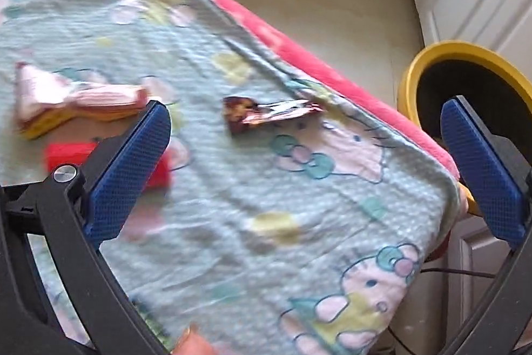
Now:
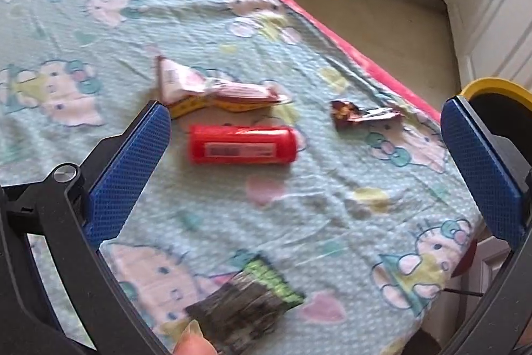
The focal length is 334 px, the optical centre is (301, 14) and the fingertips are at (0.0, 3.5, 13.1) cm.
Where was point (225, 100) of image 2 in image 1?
[88, 109]
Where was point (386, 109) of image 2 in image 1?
[299, 102]
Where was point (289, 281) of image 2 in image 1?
[175, 330]
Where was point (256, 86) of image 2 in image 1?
[126, 87]
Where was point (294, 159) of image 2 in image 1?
[173, 179]
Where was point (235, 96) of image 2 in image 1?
[95, 105]
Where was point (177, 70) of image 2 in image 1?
[35, 78]
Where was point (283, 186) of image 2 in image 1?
[160, 214]
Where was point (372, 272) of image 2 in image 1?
[281, 321]
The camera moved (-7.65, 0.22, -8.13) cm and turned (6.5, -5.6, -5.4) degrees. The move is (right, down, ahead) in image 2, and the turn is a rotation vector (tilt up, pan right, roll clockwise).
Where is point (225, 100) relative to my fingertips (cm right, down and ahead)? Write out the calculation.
Match in image 1: (88, 109)
Lens distortion: too large to triangulate
Depth ~ 29.1 cm
Right of the camera ~ -6.9 cm
Down from the camera ~ 7.8 cm
Offset = (right, down, depth) - fingertips = (-6.9, 7.8, 29.1) - (0.0, 3.5, 13.1) = (-6.9, 4.3, 16.0) cm
Is that point where the fingertips would close? no
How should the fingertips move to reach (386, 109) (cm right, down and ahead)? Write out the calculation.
Match in image 1: (299, 102)
Lens distortion: too large to triangulate
Depth ~ 34.3 cm
Right of the camera ~ 9.3 cm
Down from the camera ~ 10.3 cm
Offset = (right, down, depth) - fingertips = (9.3, 10.3, 34.3) - (0.0, 3.5, 13.1) = (9.3, 6.8, 21.2) cm
Is that point where the fingertips would close? no
